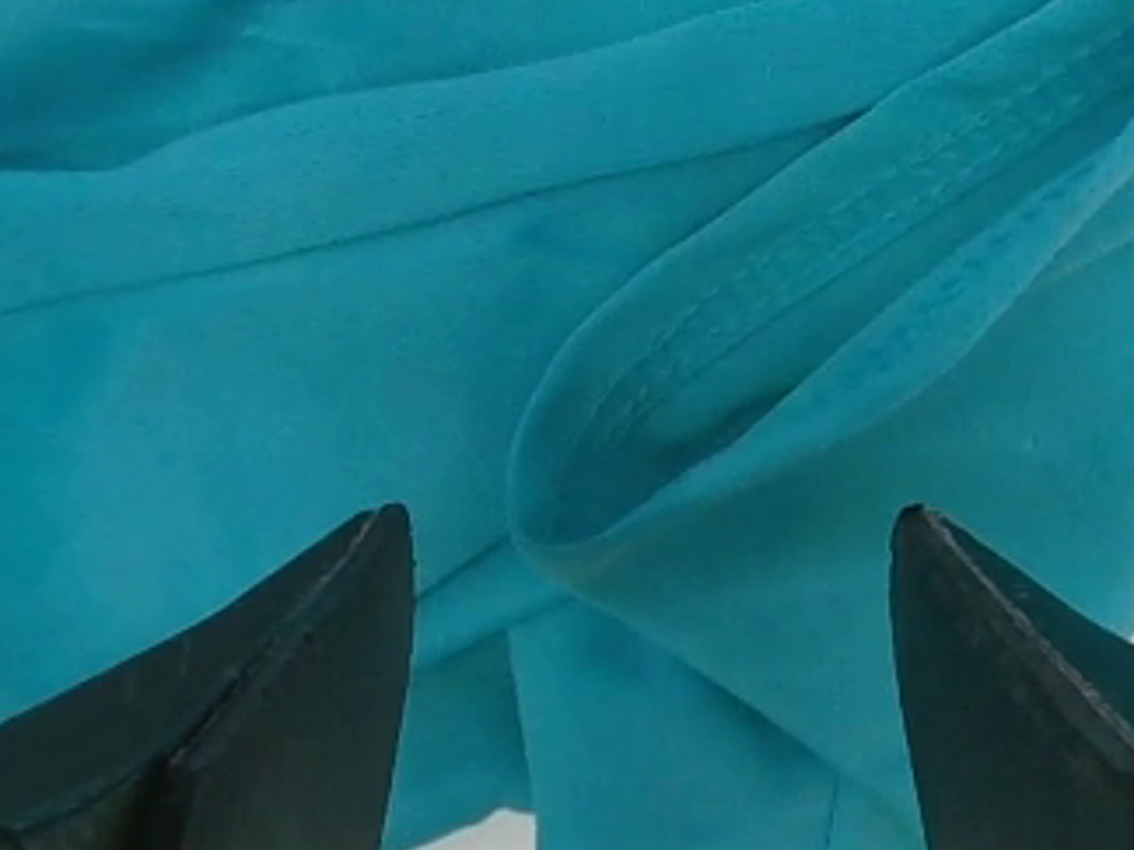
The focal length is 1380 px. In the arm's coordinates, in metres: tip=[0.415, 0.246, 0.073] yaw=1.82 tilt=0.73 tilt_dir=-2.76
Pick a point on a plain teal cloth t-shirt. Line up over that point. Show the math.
Plain teal cloth t-shirt: pixel (638, 47)
Where the gripper would land: (674, 493)
Error right in the picture: about -0.005 m
Error up in the picture: about 0.055 m
Picture right, in the arm's axes = (cos(yaw), sin(yaw)) = (cos(1.82), sin(1.82)) = (-0.247, 0.969)
Picture up, in the arm's axes = (-sin(yaw), cos(yaw)) = (-0.969, -0.247)
Move = error right * picture right + error up * picture up = -0.005 * (-0.247, 0.969) + 0.055 * (-0.969, -0.247) = (-0.052, -0.018) m
Target = tip + move = (0.415, 0.246) + (-0.052, -0.018) = (0.363, 0.228) m
Distance to move = sqrt((-0.052)^2 + (-0.018)^2) = 0.055 m
Lined up before the move (within 0.02 m)? 0.055 >= 0.02, so no
